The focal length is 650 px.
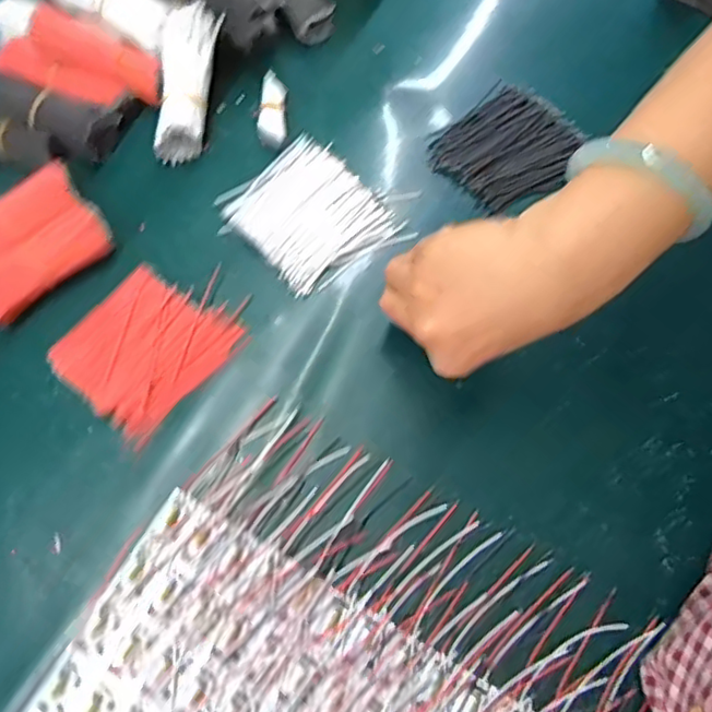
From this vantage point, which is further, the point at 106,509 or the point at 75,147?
the point at 75,147

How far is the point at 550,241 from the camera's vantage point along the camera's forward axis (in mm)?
309

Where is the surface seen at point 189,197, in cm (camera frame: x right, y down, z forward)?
(-11.9, -11.3, 46.4)

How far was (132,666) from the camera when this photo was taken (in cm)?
36.9

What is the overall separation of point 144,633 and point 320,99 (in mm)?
378

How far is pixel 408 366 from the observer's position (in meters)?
0.421

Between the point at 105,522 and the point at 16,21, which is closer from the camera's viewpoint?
the point at 105,522

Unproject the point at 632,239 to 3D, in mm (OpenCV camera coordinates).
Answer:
(126, -53, 296)

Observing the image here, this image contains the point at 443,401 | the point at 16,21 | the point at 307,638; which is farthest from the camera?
the point at 16,21

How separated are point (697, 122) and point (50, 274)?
37.9 centimetres

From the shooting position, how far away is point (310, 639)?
376 mm

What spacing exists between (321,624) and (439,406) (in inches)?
5.82

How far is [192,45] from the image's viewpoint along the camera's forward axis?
1.445 feet

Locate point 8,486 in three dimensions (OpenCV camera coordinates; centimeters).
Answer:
(-21.9, 8.2, 40.9)

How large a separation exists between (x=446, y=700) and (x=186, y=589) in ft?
0.533

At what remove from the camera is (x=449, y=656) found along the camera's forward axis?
376 mm

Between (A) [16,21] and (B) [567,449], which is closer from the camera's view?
(B) [567,449]

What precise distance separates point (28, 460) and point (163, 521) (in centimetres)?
9.8

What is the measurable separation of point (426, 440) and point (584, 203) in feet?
0.574

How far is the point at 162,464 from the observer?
1.328ft

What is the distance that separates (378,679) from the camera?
371mm

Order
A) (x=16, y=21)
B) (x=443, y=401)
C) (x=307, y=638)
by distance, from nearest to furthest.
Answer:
(x=307, y=638) < (x=443, y=401) < (x=16, y=21)

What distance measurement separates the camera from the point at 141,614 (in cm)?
37.6
